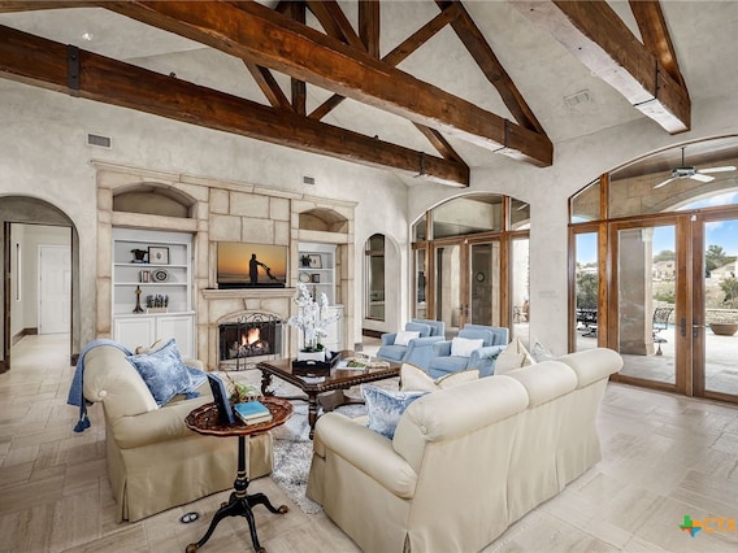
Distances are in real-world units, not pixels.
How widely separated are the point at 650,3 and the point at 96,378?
5656 mm

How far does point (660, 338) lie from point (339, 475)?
16.6 ft

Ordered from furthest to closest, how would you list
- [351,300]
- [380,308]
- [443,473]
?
[380,308] > [351,300] > [443,473]

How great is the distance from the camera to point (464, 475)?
2009 millimetres

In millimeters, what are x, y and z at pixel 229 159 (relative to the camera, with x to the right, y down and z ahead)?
(-2302, -1940, 6696)

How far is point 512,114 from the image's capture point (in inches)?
233

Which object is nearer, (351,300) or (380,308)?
(351,300)

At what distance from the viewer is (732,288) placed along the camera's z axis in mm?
4774

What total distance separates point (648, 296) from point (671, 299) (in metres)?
0.25

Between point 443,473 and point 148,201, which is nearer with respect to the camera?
point 443,473

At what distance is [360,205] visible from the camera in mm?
8300

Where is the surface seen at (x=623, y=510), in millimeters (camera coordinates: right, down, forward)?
(1610, 1486, 2535)

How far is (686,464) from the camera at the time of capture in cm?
317

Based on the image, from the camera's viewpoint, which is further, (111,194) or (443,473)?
(111,194)

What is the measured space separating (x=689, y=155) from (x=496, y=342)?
133 inches

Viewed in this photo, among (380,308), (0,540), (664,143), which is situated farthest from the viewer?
(380,308)

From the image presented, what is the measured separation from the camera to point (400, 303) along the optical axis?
9085 millimetres

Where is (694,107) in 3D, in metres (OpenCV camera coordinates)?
(3.95, -2.05, 4.84)

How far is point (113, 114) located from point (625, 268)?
755 cm

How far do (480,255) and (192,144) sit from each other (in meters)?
5.37

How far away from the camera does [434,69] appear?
580cm

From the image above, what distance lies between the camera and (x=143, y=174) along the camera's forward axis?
5924mm

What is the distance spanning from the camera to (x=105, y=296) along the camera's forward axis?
5.64 meters
